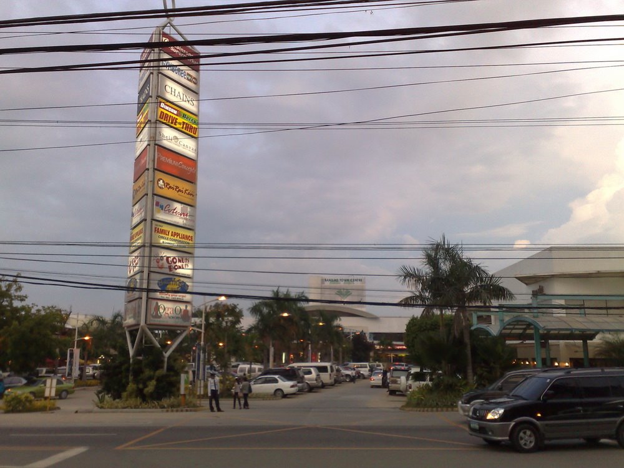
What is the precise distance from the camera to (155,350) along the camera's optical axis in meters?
27.3

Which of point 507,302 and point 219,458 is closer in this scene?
point 219,458

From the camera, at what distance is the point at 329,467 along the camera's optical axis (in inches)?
417

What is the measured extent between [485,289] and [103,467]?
65.5 feet

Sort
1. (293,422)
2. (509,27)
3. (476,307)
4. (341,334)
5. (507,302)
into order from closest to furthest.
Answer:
(509,27)
(293,422)
(476,307)
(507,302)
(341,334)

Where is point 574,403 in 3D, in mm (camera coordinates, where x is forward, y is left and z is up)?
(12875, -5750, -3713)

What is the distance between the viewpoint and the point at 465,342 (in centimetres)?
2661

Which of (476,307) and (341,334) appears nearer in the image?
(476,307)

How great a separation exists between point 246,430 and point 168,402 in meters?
10.2

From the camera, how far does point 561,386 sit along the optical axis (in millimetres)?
13117

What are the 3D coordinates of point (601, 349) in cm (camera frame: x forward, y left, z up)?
(3062, -1511, -603)

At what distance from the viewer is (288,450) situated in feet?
41.7

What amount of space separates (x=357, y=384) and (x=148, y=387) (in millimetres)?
32911

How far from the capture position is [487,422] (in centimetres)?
1270

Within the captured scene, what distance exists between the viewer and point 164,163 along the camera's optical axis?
96.2 ft

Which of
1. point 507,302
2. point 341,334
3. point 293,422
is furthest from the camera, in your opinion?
point 341,334

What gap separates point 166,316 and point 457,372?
46.4ft

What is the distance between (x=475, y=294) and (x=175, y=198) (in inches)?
602

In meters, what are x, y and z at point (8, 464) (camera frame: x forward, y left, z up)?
(10.98, 5.68, -4.31)

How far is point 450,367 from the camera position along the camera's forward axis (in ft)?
87.3

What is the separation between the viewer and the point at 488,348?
2678 cm

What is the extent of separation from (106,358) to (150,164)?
9940mm

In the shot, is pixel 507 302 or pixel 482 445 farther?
pixel 507 302
